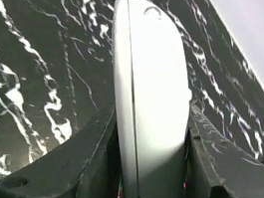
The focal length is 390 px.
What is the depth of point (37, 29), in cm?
43.8
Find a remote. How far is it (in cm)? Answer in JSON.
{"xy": [150, 80], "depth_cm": 9.5}
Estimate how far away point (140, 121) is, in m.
0.096
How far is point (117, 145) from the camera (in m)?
0.111
